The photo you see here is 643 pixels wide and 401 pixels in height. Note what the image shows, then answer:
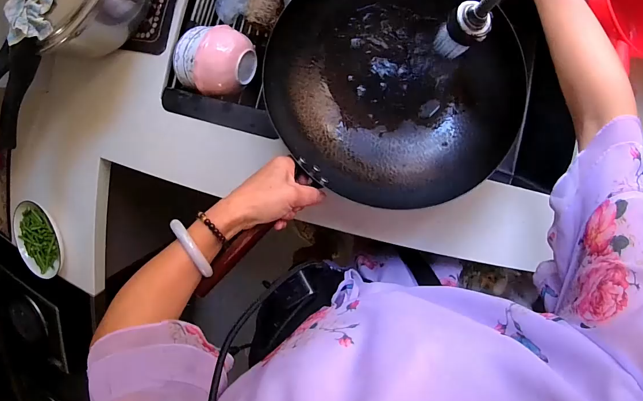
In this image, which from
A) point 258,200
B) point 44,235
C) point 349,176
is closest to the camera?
point 258,200

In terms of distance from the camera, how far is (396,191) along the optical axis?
467mm

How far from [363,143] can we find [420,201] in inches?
4.93

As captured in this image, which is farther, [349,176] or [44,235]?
[44,235]

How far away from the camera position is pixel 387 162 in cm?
50.1

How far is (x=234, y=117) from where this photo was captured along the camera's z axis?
526 millimetres

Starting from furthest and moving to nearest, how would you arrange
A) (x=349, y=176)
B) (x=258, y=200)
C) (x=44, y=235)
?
(x=44, y=235), (x=349, y=176), (x=258, y=200)

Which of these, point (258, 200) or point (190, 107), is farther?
point (190, 107)

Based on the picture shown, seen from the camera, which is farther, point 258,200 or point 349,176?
point 349,176

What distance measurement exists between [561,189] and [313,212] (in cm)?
36.8

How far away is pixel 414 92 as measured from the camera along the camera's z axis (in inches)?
19.72

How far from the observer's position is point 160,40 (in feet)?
1.68

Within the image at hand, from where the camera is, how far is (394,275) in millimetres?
559

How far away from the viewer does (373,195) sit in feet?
1.48

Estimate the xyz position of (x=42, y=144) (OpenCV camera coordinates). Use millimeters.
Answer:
(-610, -100, 592)

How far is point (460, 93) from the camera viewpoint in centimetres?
47.0

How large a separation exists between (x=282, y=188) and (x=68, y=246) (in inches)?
22.23

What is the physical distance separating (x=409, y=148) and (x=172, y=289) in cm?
36.8

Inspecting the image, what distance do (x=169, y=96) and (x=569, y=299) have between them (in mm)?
601

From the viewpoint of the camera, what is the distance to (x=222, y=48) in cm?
48.9

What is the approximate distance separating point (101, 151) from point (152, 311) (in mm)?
423

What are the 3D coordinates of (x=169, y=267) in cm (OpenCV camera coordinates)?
(-15.1, 7.1, 33.0)

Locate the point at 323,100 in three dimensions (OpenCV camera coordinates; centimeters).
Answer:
(0.4, -14.7, 50.8)
